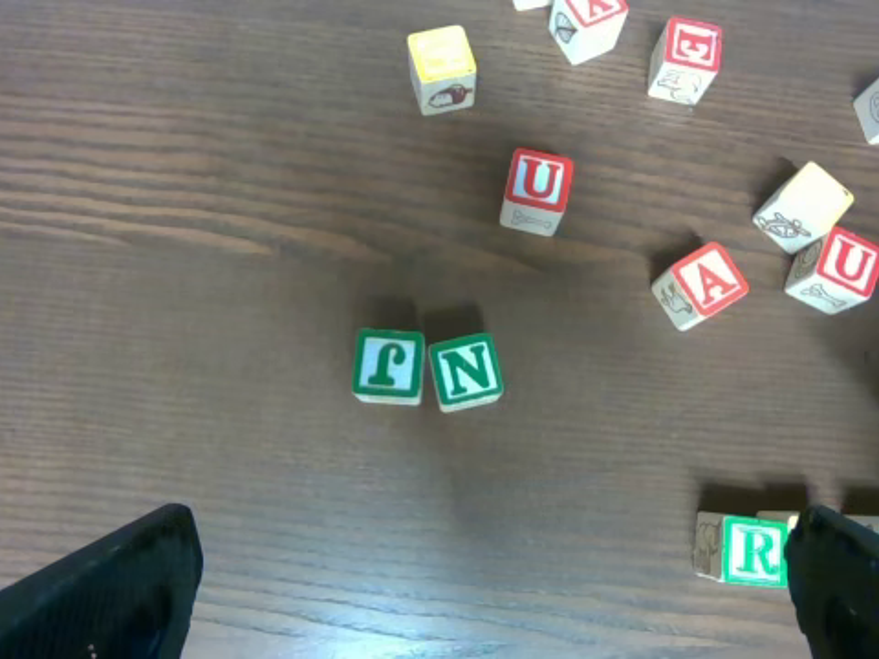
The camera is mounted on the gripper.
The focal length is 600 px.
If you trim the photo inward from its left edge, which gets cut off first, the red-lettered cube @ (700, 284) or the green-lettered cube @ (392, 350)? The green-lettered cube.
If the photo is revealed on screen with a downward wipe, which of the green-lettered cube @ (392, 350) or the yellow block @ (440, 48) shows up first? The yellow block.
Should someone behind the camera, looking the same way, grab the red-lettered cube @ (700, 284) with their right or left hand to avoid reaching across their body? Right.
